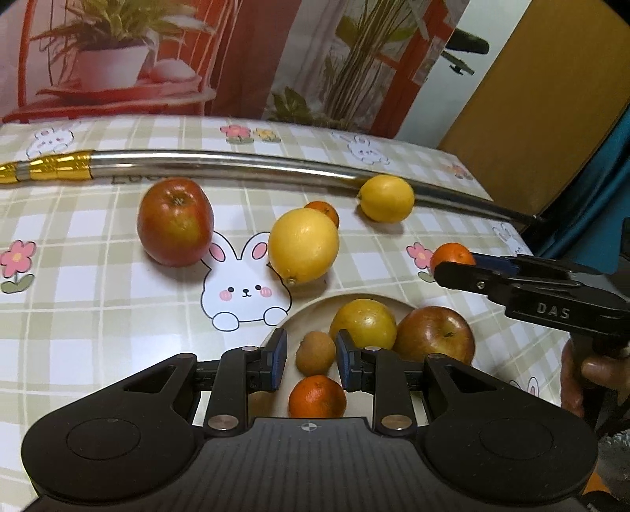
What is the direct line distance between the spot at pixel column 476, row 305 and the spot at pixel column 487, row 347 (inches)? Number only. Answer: 2.1
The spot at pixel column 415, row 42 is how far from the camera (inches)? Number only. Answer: 20.1
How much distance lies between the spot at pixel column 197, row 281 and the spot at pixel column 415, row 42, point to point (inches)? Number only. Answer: 27.4
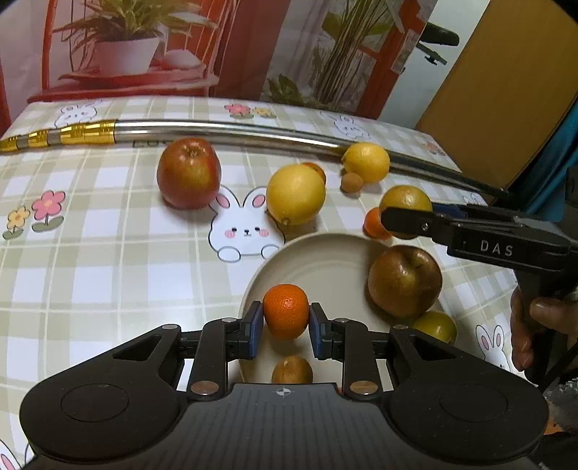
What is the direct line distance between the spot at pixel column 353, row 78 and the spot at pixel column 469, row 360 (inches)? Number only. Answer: 28.7
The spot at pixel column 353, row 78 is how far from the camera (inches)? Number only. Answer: 23.7
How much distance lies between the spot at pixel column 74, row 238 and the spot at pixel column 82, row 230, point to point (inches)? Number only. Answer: 0.4
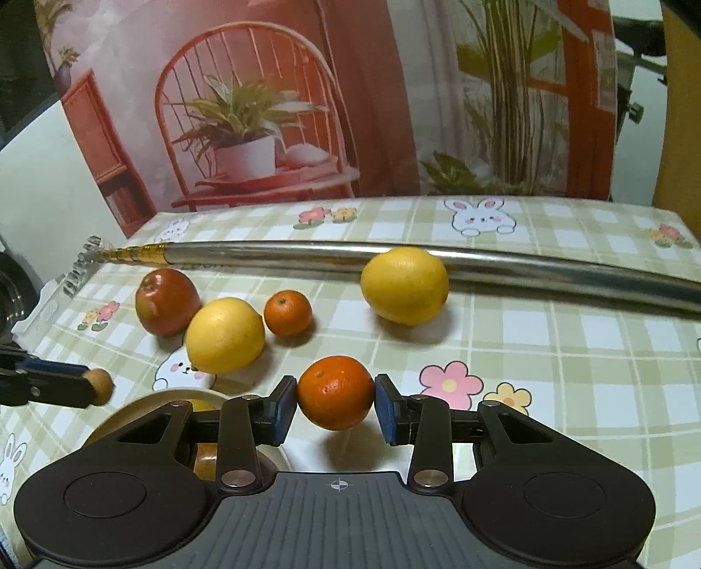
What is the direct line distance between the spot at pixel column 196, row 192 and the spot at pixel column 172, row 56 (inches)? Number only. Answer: 13.2
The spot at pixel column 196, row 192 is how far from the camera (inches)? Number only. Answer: 27.2
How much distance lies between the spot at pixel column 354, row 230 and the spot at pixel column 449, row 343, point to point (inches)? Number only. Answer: 7.2
